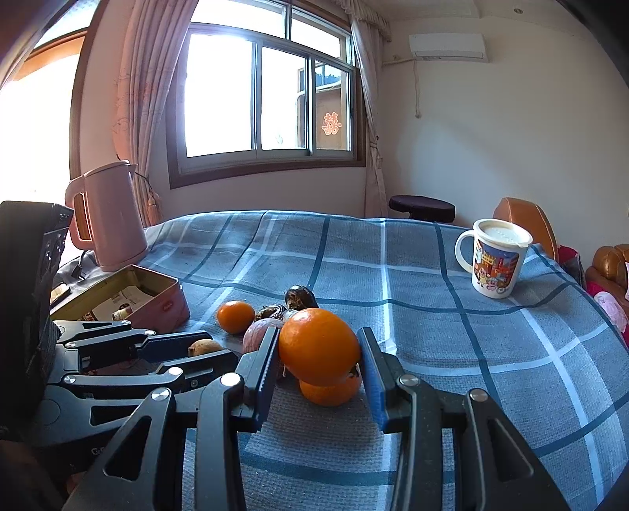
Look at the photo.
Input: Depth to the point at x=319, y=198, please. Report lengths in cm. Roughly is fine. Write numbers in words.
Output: One hundred eighty-nine centimetres
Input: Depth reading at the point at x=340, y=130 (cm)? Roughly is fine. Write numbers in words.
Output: Two hundred two centimetres
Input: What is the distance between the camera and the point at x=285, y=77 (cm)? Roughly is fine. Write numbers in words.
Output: One hundred thirty-six centimetres
